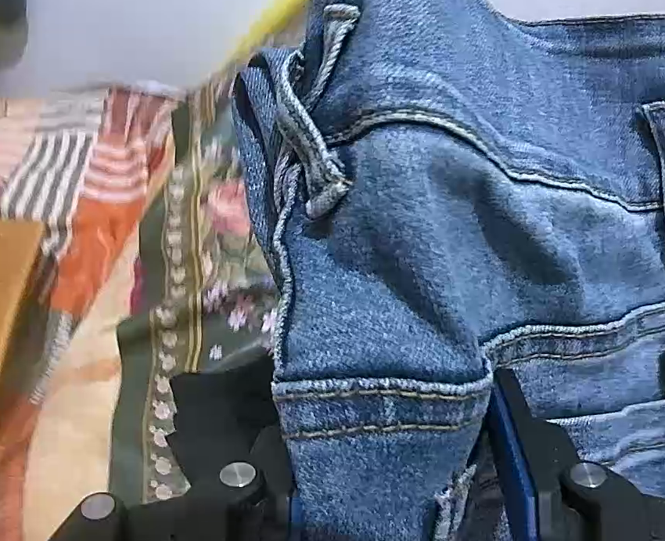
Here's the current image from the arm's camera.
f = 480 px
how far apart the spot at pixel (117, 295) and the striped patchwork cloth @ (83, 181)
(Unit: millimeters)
From the spot at pixel (117, 295) to the striped patchwork cloth @ (83, 181) it is 255mm.
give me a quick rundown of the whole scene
Blue denim with pale stitching fills the right side and middle of the view, with two dark gripper fingers at the bottom edge. On the left there's patterned fabric, some with orange and striped patches and some dark green with flowers. The background at the top is a plain pale surface with a bit of something yellow.
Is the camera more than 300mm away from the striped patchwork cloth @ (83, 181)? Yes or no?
Yes
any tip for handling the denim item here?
Pinch a thick fold or seam firmly and lift slowly, since the denim is floppy and its loops can snag.
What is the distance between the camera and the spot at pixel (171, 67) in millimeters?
The camera is separated from the spot at pixel (171, 67) by 1173mm.
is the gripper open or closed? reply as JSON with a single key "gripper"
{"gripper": "open"}
